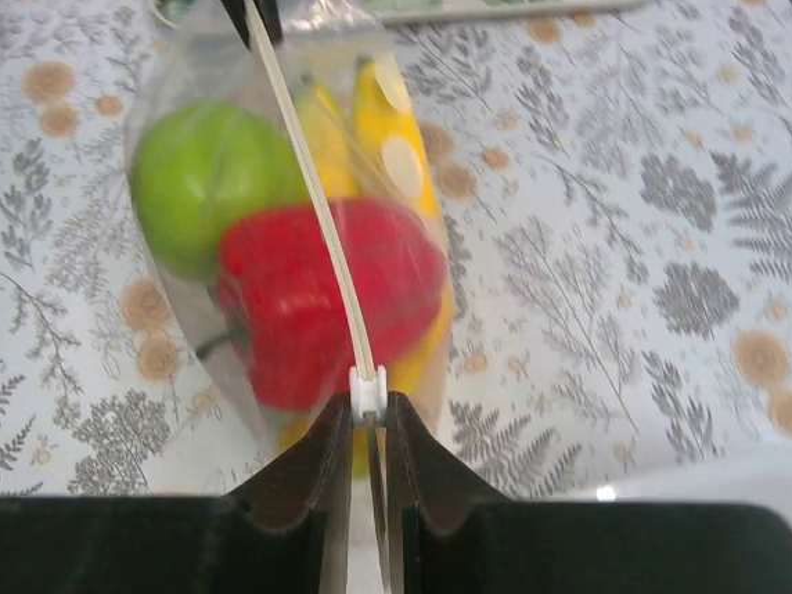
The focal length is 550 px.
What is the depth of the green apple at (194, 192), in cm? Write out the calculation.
Actual span ≈ 7.1 cm
Endpoints: (145, 235), (272, 125)
Span in the image = √((272 - 145)² + (235 - 125)²) = 168 px
Distance = focal length × actual span / span in the image = 550 × 7.1 / 168 = 23.2 cm
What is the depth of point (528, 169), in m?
0.419
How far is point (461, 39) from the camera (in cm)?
45.7
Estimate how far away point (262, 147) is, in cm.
22.3
